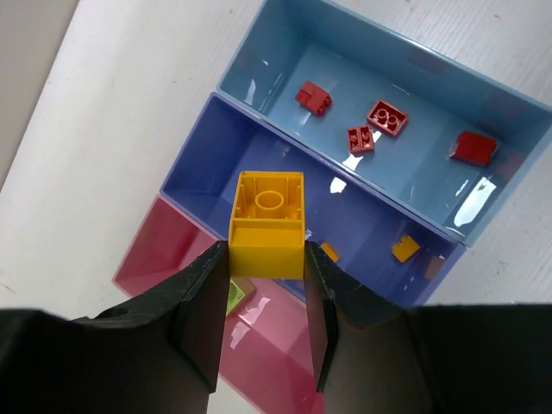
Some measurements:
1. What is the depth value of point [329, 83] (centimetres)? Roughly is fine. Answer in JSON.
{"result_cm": 25}
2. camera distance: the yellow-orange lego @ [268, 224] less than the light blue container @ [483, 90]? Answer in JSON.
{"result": true}
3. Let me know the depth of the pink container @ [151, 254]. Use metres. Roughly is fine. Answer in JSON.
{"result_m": 0.25}
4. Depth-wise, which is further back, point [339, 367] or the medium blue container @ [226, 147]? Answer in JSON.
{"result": "medium blue container @ [226, 147]"}
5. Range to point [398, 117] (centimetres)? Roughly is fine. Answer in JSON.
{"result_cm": 23}
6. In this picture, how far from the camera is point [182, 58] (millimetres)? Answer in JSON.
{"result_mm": 293}
